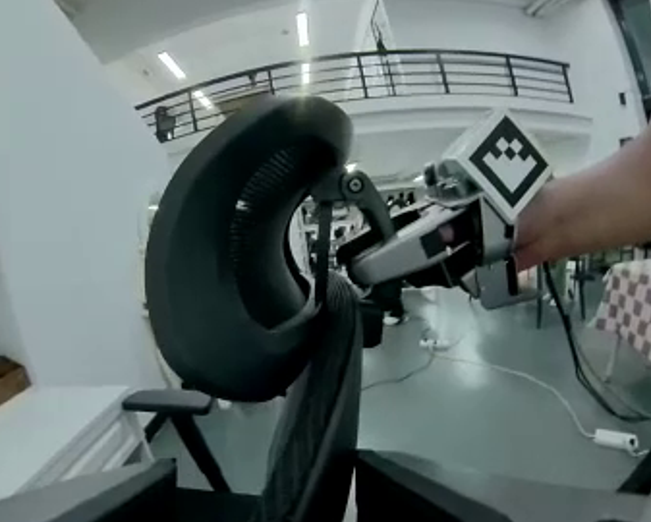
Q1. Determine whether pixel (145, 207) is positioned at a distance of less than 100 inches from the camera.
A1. yes

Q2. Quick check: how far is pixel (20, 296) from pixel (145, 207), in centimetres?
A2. 134.3 centimetres

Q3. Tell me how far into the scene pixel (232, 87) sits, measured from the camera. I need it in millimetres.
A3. 4423 millimetres

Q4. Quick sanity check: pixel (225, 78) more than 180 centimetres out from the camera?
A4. yes

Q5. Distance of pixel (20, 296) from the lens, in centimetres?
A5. 69.9 centimetres

